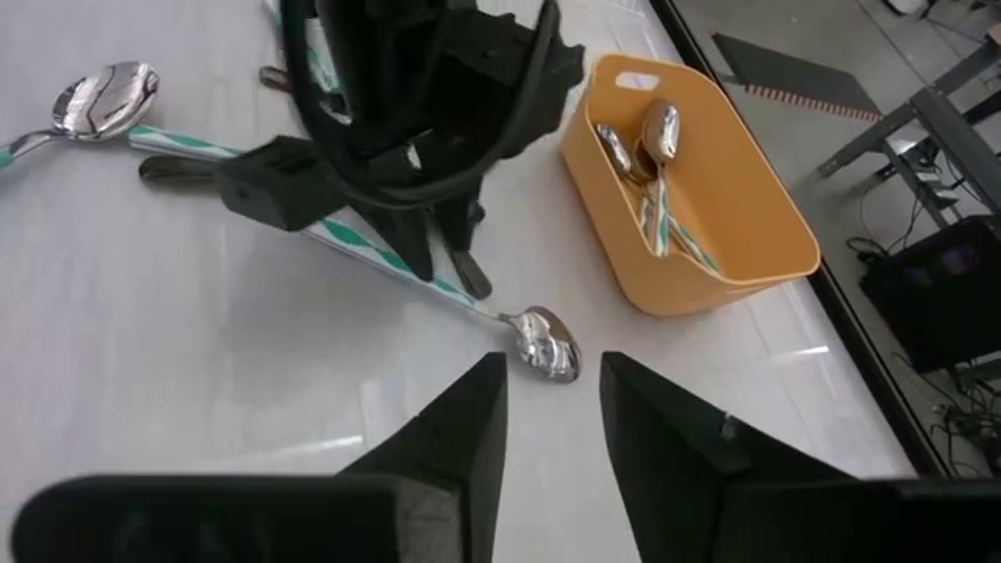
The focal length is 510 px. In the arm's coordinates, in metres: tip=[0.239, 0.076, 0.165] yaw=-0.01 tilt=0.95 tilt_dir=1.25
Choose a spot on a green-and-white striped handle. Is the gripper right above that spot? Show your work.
Green-and-white striped handle: pixel (158, 141)
Where the gripper would land: (388, 483)
Gap right in the image ≈ -0.147 m
Gap up in the image ≈ 0.163 m
Image right, in the arm's axes = (cos(yaw), sin(yaw)) = (cos(-0.01), sin(-0.01)) = (1.000, -0.010)
Image up, in the arm's axes = (-sin(yaw), cos(yaw)) = (0.010, 1.000)
Move = gap right × image right + gap up × image up = -0.147 × (1.000, -0.010) + 0.163 × (0.010, 1.000) = (-0.145, 0.164) m
Target = tip + move = (0.239, 0.076) + (-0.145, 0.164) = (0.094, 0.240) m
Distance to move = √((-0.145)² + 0.164²) = 0.219 m
Lined up (within 0.02 m)? 0.219 ≥ 0.02, so no
